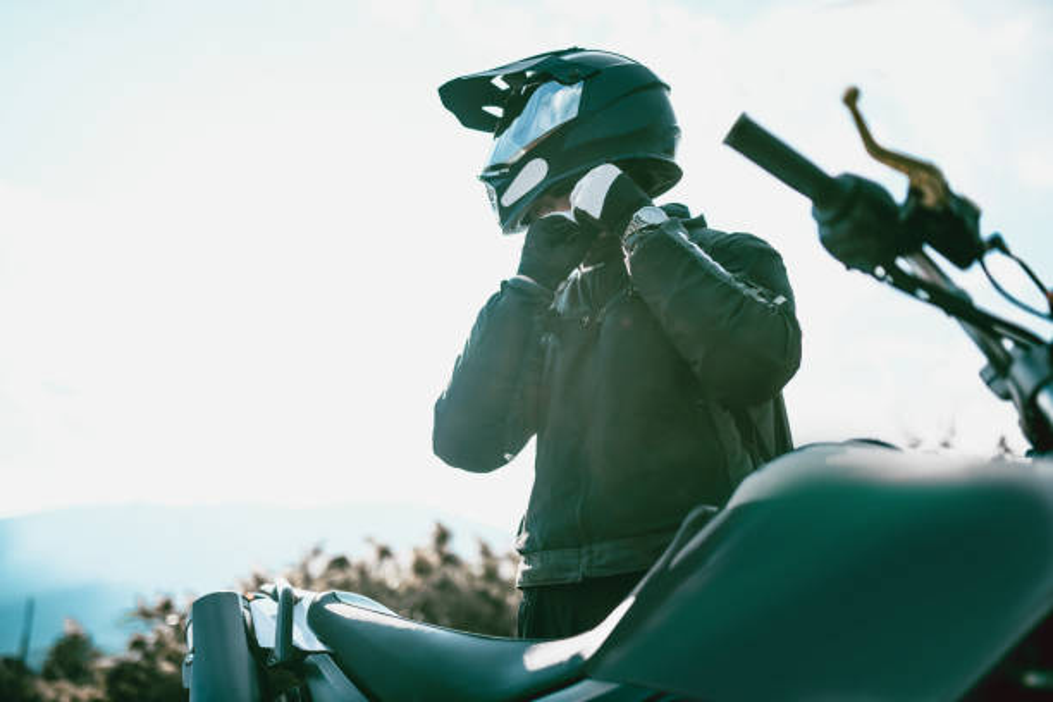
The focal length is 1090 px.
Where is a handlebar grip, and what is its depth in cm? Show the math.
Position in the image: (782, 162)
Endpoints: (732, 126), (837, 200)
Size in the image = √((837 - 732)² + (200 - 126)²) = 128 px
Actual size ≈ 10.9 cm
Depth = focal length · actual size / size in the image = 1090 · 10.9 / 128 = 92.8 cm
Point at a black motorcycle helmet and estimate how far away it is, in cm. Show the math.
Position in the image: (566, 126)
Endpoints: (465, 126), (675, 121)
Size in the image = √((675 - 465)² + (126 - 121)²) = 210 px
Actual size ≈ 32.9 cm
Depth = focal length · actual size / size in the image = 1090 · 32.9 / 210 = 170.8 cm
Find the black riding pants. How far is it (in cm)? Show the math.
Position in the image: (572, 606)
Endpoints: (518, 623), (642, 577)
Size in the image = √((642 - 518)² + (623 - 577)²) = 132 px
Actual size ≈ 18.3 cm
Depth = focal length · actual size / size in the image = 1090 · 18.3 / 132 = 151.1 cm
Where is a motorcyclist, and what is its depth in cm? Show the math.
Position in the image: (609, 332)
Endpoints: (589, 54), (625, 591)
Size in the image = √((625 - 589)² + (591 - 54)²) = 538 px
Actual size ≈ 76.1 cm
Depth = focal length · actual size / size in the image = 1090 · 76.1 / 538 = 154.2 cm
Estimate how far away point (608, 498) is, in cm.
146.0
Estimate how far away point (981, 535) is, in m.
0.837
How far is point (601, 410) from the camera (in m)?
1.517
